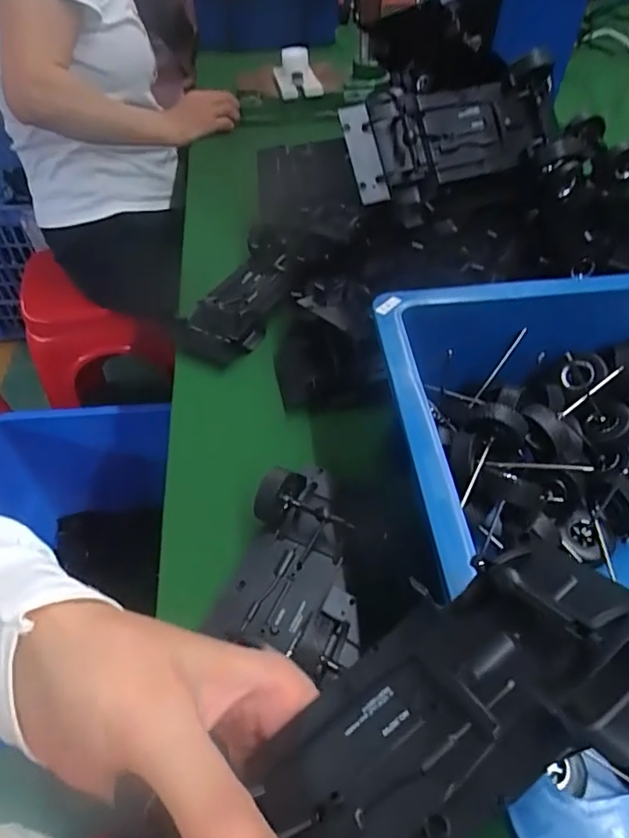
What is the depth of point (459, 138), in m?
0.428
